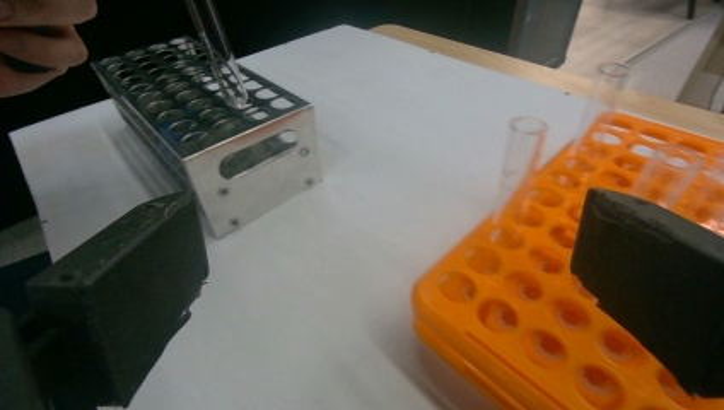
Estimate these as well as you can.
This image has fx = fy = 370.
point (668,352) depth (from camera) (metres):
0.066
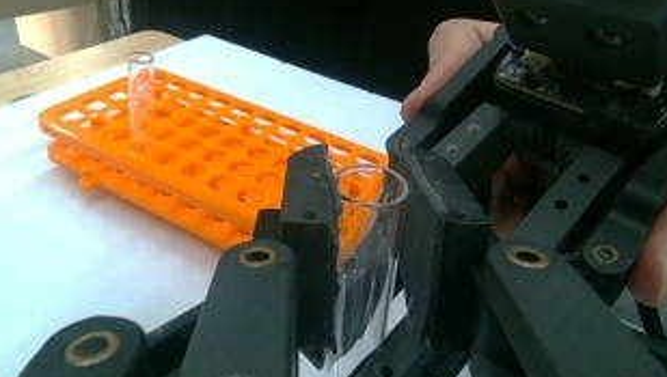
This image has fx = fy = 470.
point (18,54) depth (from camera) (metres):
1.913
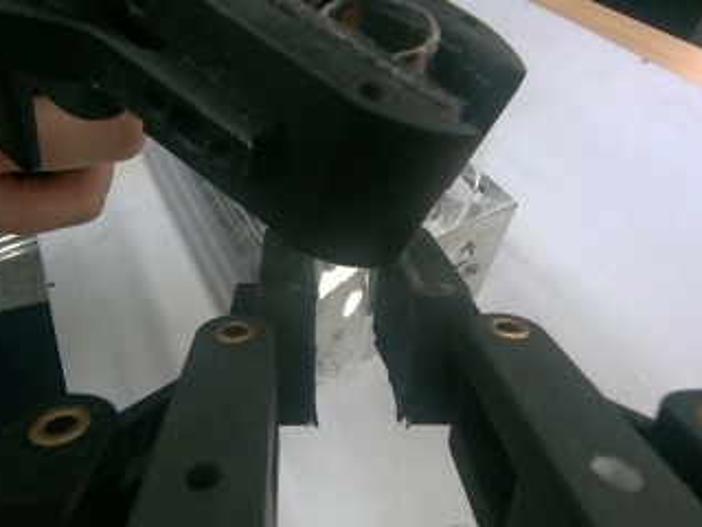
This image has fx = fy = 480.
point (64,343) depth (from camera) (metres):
0.235
